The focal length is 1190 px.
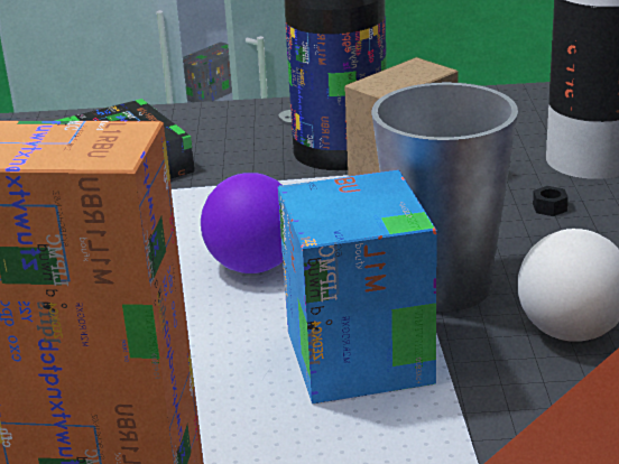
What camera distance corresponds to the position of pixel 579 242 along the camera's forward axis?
1.908 feet

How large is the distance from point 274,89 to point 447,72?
4.167ft

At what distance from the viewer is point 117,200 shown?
37.3 cm

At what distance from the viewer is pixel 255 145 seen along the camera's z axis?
837 mm

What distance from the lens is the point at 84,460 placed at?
428mm

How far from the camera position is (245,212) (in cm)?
64.4

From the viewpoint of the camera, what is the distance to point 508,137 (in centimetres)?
59.0

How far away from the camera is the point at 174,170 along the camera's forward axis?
790mm

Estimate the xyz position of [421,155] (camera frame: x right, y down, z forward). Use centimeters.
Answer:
(5.5, -3.8, 58.1)

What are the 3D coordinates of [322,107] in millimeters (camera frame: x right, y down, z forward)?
(8, -81, 774)

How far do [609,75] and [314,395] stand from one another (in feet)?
0.988

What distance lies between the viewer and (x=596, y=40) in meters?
0.721

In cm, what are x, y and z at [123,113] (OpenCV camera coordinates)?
(-12.9, -8.2, 82.3)

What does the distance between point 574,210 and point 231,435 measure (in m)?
0.289

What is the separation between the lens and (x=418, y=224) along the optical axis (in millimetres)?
539
